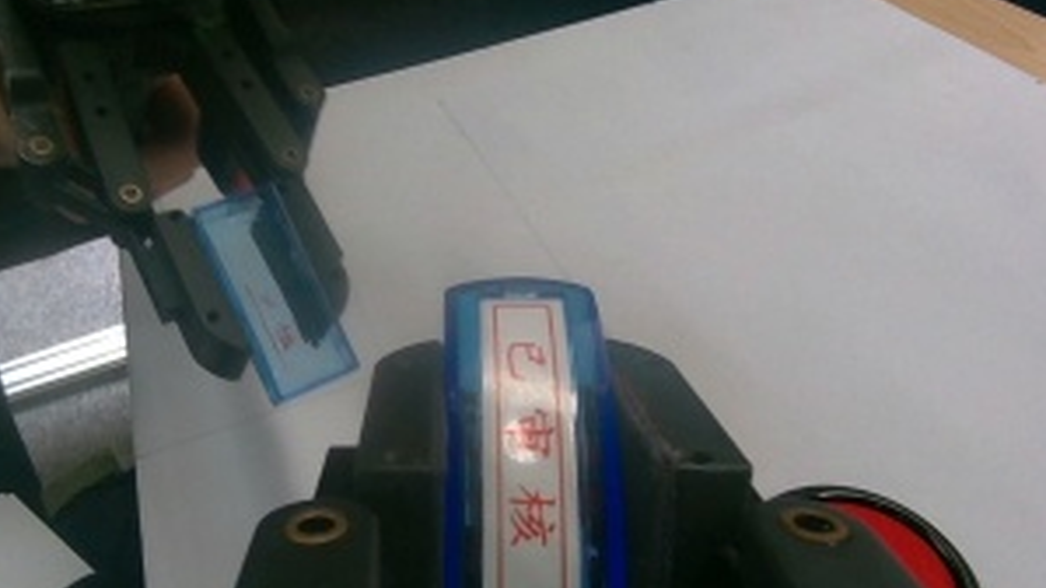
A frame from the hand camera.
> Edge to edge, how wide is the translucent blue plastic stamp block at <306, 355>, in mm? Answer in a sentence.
From the image, the width of the translucent blue plastic stamp block at <306, 355> is estimated at 21 mm.
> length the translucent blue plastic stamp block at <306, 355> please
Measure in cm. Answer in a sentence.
Tip to tip, the translucent blue plastic stamp block at <306, 355> measures about 5 cm.
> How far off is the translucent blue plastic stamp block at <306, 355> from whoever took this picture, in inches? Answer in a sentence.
The camera sees the translucent blue plastic stamp block at <306, 355> at a depth of 7 in.
